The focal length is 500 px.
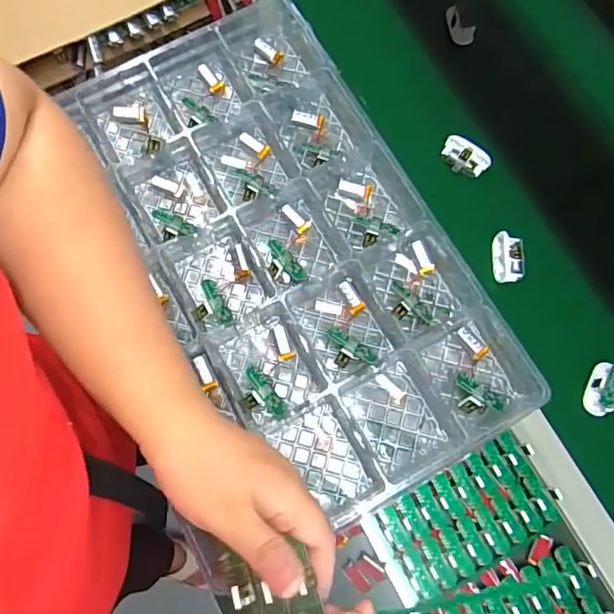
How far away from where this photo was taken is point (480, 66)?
75.4cm

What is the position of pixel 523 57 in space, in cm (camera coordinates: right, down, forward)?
(31.3, -36.0, 74.4)

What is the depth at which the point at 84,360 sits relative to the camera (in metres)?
0.271

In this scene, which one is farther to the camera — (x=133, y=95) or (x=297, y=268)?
(x=133, y=95)

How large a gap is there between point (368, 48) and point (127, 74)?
442mm

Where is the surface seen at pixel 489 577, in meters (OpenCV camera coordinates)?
(0.180, 0.267, 0.489)

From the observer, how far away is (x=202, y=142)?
492mm

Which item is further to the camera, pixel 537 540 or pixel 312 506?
pixel 537 540

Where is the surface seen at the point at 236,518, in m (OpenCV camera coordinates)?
(-0.035, 0.106, 0.248)

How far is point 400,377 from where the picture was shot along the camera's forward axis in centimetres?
44.4

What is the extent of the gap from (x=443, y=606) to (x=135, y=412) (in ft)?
1.274

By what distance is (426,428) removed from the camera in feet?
1.416

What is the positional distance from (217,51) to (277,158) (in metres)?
0.130

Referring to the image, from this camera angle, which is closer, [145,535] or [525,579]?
[525,579]

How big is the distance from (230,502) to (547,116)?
2.312 feet

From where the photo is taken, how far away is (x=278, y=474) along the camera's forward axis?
0.871ft

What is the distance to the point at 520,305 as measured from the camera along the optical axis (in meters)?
0.579

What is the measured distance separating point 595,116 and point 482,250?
286 mm

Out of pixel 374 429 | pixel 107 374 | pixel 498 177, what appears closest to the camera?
pixel 107 374

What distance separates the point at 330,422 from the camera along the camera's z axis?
1.419 ft

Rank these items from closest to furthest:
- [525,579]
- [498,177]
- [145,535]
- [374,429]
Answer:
[374,429], [525,579], [498,177], [145,535]

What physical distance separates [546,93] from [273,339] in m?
0.568

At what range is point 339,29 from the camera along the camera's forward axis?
0.800 metres
